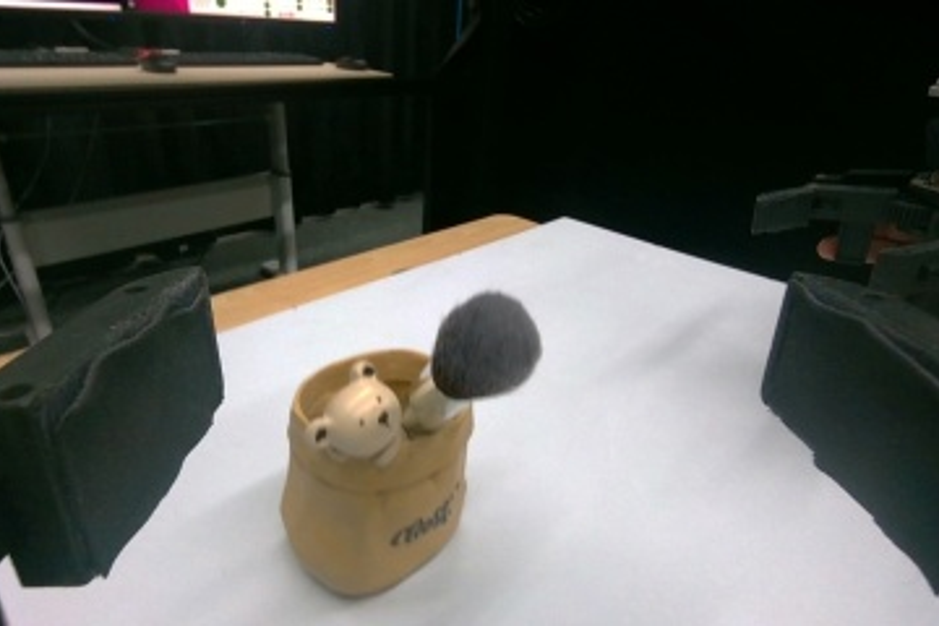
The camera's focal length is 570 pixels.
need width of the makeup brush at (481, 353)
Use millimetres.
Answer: 24 mm
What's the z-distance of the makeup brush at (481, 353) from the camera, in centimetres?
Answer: 15.9 cm
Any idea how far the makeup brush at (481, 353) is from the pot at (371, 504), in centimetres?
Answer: 9.5 cm
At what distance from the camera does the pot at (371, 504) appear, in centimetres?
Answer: 21.9 cm
